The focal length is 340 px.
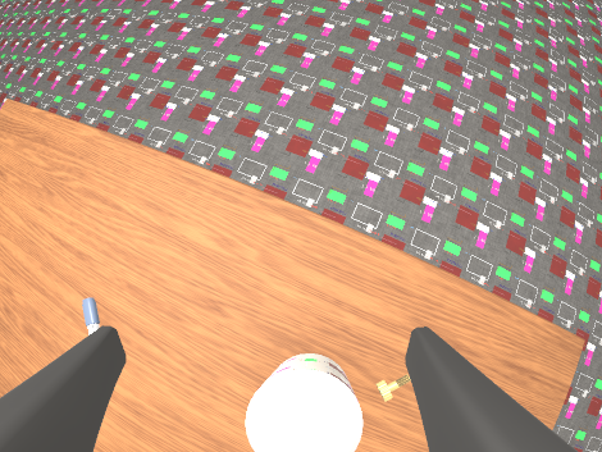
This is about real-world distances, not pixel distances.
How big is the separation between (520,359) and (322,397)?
0.767ft

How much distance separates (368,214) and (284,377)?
44.22 inches

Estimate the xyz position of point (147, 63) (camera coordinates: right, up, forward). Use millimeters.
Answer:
(-803, 882, 1573)

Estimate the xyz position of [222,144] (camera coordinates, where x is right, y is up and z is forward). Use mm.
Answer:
(-329, 348, 1396)

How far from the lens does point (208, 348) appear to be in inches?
11.97

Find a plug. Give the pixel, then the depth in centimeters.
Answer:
[91, 314], 30.7 centimeters

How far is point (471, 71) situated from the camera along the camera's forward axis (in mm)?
1448

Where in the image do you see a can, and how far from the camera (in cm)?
(305, 418), 18.4 cm

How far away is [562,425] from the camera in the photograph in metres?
0.985

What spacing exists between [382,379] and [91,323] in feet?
0.980

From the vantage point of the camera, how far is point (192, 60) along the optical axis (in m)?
1.546

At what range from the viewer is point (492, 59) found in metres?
1.468

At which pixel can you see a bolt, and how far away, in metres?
[391, 387], 0.273 metres

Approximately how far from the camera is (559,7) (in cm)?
161.9

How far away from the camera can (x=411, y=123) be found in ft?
4.511

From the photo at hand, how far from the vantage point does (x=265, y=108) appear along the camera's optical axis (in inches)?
56.36

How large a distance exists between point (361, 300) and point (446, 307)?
84 millimetres
